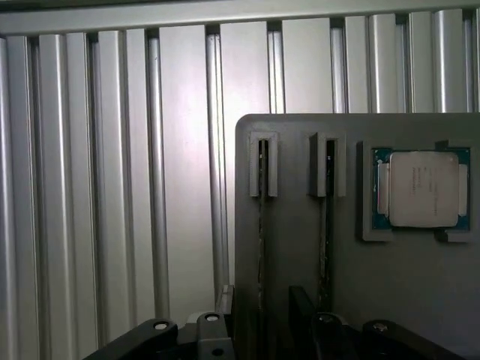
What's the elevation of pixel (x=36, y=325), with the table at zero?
About 0.0cm.
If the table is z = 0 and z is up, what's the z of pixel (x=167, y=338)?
About 9.7cm.
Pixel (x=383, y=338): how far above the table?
About 9.7cm.
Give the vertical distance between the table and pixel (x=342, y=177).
About 3.1cm.
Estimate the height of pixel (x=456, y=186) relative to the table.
About 2.2cm.
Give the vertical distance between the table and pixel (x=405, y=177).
About 2.2cm.
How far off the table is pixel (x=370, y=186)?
About 1.9cm.
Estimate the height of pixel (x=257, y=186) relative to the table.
About 3.0cm.
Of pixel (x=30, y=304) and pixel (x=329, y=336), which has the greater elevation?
Pixel (x=329, y=336).
